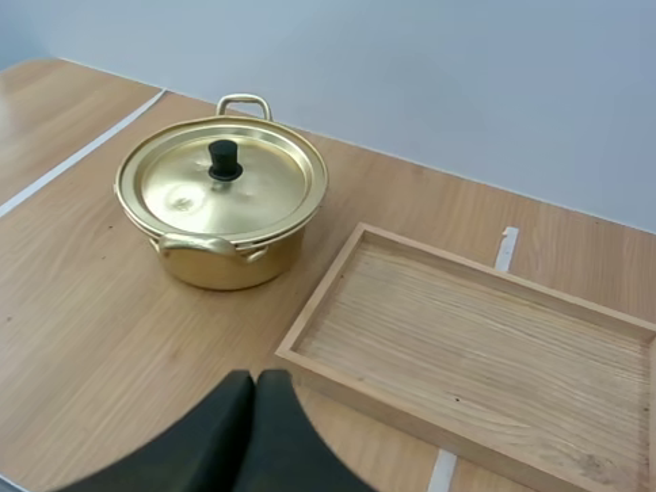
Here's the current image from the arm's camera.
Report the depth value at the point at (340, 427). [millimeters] Maybe 355 mm.
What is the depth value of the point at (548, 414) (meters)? 0.364 m or so.
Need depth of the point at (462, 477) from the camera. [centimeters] Somewhere near 33.5 cm.
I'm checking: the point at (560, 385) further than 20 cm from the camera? Yes
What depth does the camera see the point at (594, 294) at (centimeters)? 45.9 cm or so.
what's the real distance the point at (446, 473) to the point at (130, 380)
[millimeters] approx 226 mm
